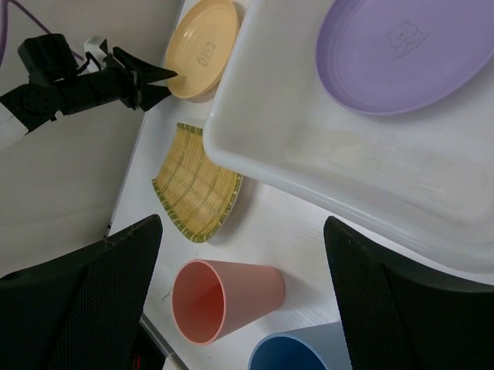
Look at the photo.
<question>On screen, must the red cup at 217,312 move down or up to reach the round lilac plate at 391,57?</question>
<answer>Up</answer>
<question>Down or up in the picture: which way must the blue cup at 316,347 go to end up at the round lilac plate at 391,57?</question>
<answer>Up</answer>
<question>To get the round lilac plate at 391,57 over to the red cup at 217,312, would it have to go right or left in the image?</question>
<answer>Left</answer>
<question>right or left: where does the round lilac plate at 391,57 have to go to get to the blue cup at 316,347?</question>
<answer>Left</answer>
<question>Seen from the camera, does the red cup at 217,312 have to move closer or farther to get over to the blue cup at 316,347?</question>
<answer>Closer</answer>
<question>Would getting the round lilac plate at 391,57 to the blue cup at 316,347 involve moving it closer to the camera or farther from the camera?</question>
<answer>Closer</answer>
